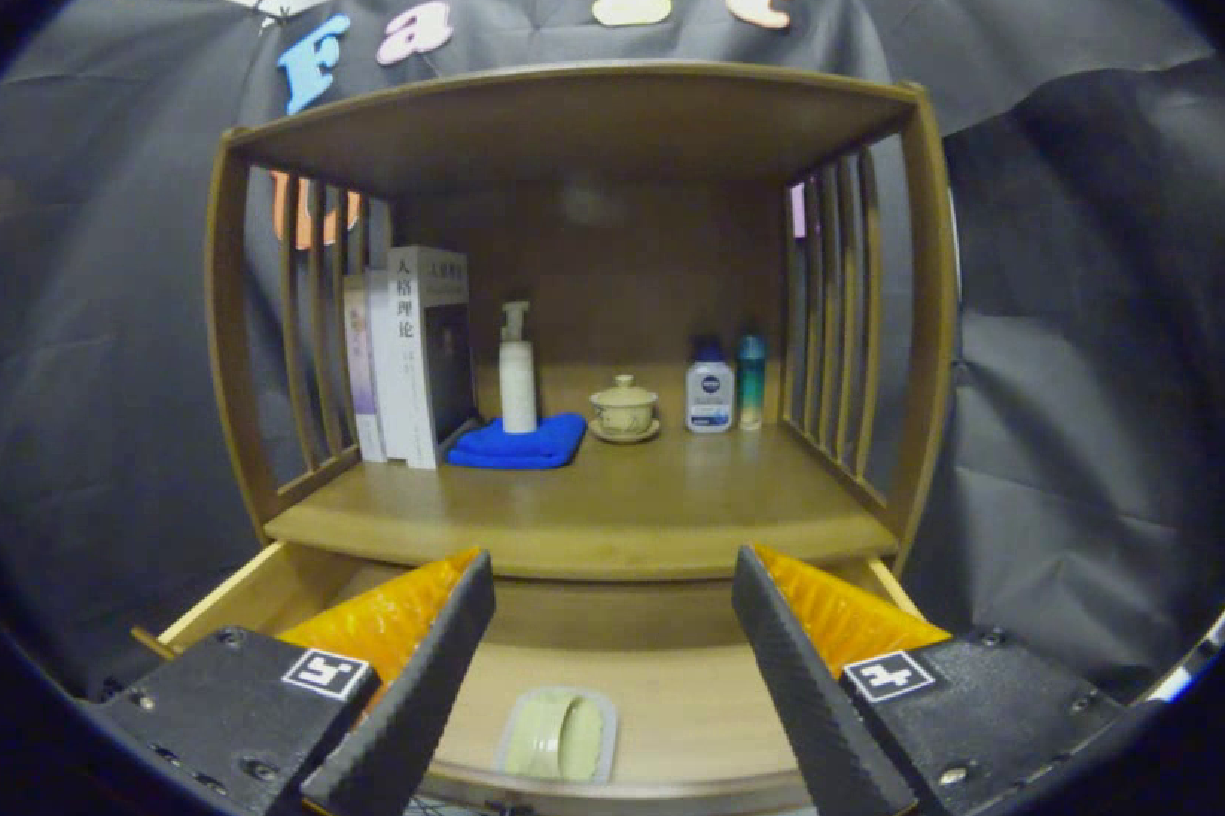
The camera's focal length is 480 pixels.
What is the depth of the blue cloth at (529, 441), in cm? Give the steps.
Actual size ~ 14.0 cm
Edge pixels: (457, 441), (579, 441)
Size in pixels = 579 - 457 = 122 px
Distance = focal length * actual size / size in pixels = 480 * 14.0 / 122 = 55.1 cm
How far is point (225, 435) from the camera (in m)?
0.287
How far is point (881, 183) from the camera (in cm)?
79.7
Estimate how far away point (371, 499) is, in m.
0.399
